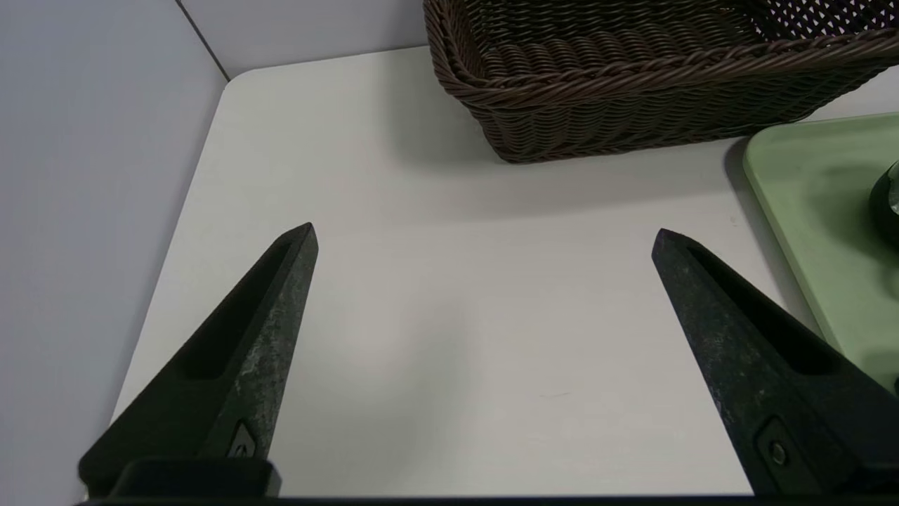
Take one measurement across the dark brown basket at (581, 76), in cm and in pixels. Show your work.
Physical size ≈ 26.1 cm
Edges: (440, 81), (866, 81)
Size in the image = 866 - 440 = 426 px
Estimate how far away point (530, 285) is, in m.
0.29
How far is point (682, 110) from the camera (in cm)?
28.9
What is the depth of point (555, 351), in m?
0.27
